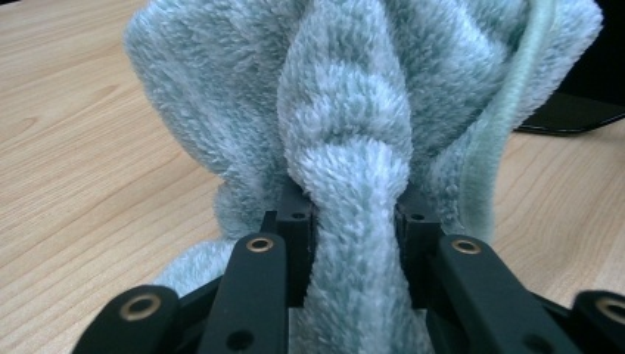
<question>distance from camera to the cloth at (347, 111)?</question>
<answer>7.8 cm</answer>
<question>Which is nearer in depth, the surface at (434, 282) or the surface at (67, 226)?</question>
<answer>the surface at (434, 282)</answer>
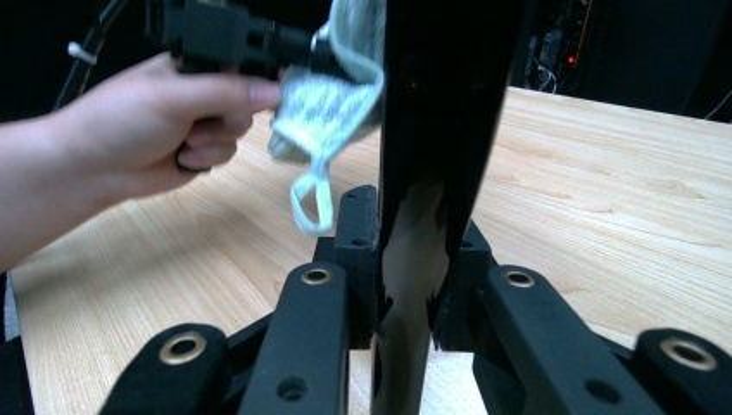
<question>distance from camera to the surface at (216, 106)?</question>
<answer>22.8 cm</answer>
<question>Which is nearer in depth, the cloth at (334, 104) or the black plate at (444, 130)?</question>
<answer>the black plate</answer>
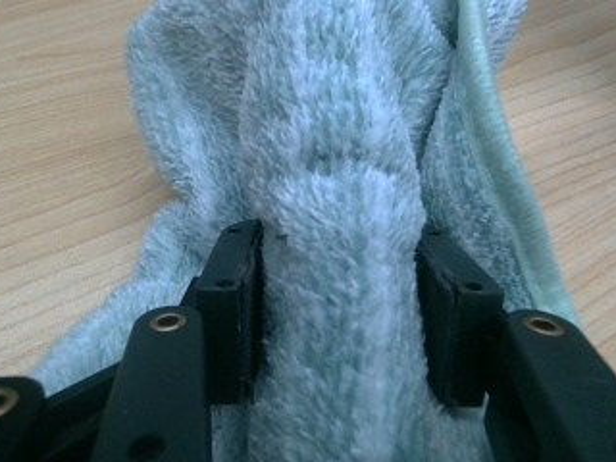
<question>distance from camera to the towel at (333, 145)?</question>
<answer>7.8 cm</answer>
<question>Which is nearer in depth, the surface at (580, 312) or the surface at (428, 312)?</question>
<answer>the surface at (428, 312)</answer>
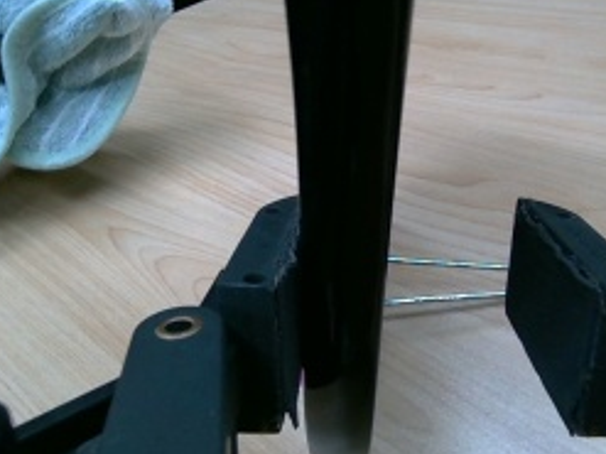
<question>distance from camera to the pale green terry towel at (55, 55)?</question>
<answer>28.1 cm</answer>
<question>Which is nearer in depth, the black lacquer plate at (349, 114) or the surface at (487, 92)?</question>
<answer>the black lacquer plate at (349, 114)</answer>
